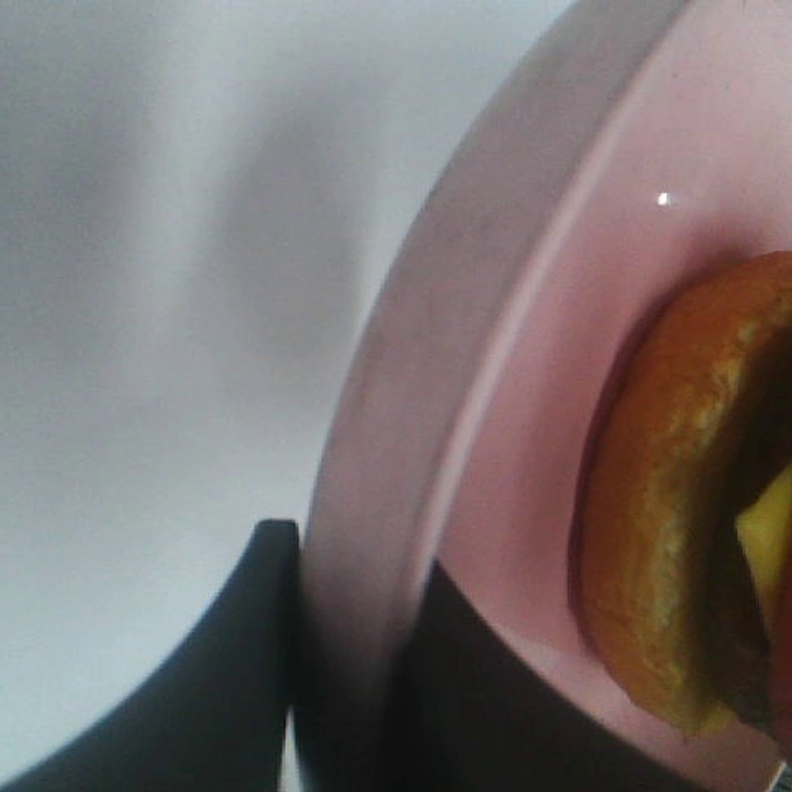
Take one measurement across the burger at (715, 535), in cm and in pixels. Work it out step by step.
True size ≈ 8.1 cm
Opposite edges: (715, 271), (715, 728)
Size in the image = 728 - 271 = 457 px
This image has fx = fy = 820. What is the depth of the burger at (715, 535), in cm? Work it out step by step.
Depth = focal length × true size / size in the image = 820 × 8.1 / 457 = 14.5 cm
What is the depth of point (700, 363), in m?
0.136
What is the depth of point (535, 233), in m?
0.073
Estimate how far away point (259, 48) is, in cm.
21.5
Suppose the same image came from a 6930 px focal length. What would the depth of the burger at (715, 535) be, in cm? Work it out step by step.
Depth = focal length × true size / size in the image = 6930 × 8.1 / 457 = 122.8 cm
